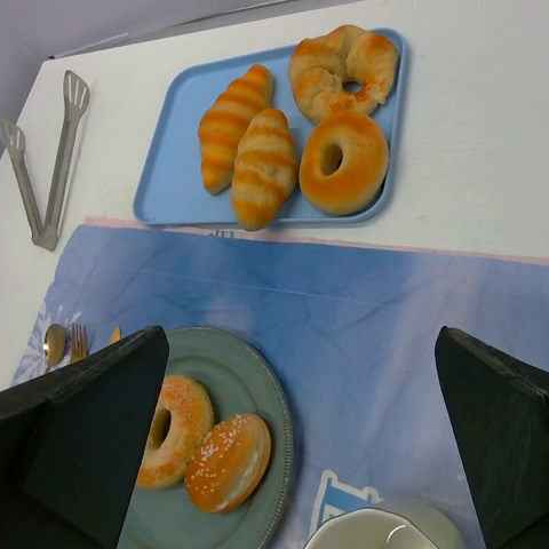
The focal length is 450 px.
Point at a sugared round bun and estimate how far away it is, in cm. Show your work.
Pixel: (183, 412)
Opposite edges: (164, 486), (194, 381)
Span in the image = √((194 − 164)² + (486 − 381)²) = 109 px
Real span ≈ 8.8 cm
Depth = focal length × real span / span in the image = 450 × 8.8 / 109 = 36.3 cm
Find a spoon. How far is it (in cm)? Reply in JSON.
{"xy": [54, 345], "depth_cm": 50.4}
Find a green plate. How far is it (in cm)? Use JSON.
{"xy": [162, 520], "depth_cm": 38.3}
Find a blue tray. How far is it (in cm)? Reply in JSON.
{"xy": [170, 197], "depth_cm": 52.3}
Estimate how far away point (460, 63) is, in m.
0.42
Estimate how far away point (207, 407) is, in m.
0.39
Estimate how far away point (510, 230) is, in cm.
35.3
